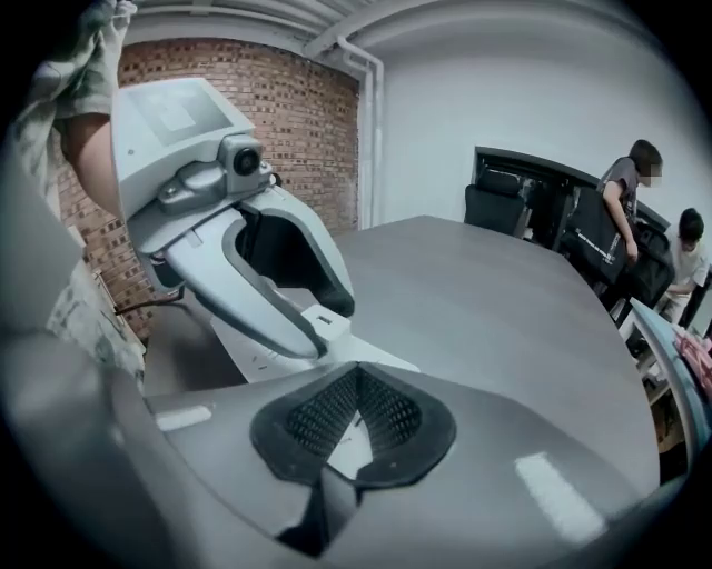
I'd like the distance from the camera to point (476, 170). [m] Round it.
1.05 m
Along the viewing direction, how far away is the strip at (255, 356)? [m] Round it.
0.12 m
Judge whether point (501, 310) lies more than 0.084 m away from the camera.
Yes
